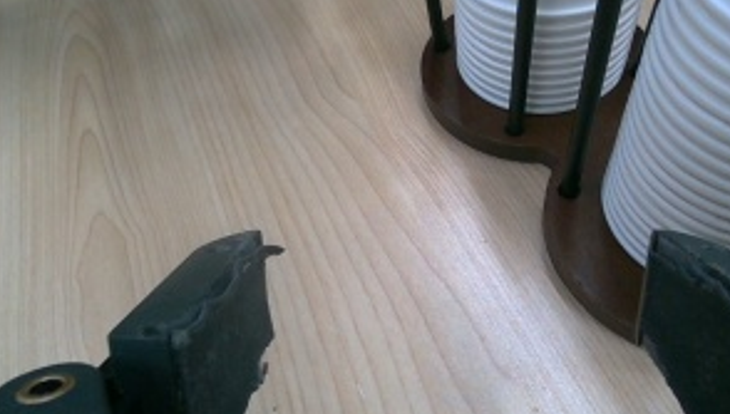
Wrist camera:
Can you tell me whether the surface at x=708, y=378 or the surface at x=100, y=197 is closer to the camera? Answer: the surface at x=708, y=378
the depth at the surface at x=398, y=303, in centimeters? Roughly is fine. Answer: 20 centimetres
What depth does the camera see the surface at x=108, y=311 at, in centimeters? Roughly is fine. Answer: 23 centimetres
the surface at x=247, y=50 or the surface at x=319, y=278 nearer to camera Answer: the surface at x=319, y=278
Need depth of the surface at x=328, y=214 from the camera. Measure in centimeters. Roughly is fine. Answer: 23 centimetres
